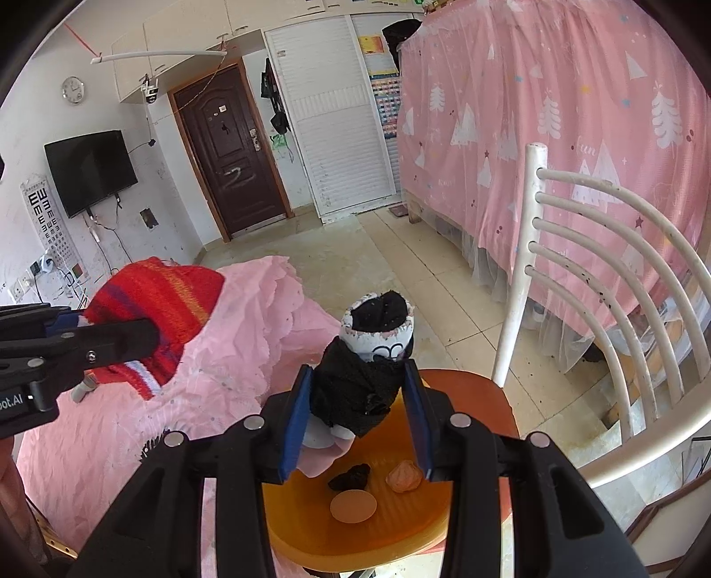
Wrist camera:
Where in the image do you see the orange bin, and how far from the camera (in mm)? <399, 520>, 318 mm
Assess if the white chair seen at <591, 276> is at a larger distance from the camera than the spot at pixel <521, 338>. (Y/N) N
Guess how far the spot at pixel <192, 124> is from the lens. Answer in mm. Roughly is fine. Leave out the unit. 2113
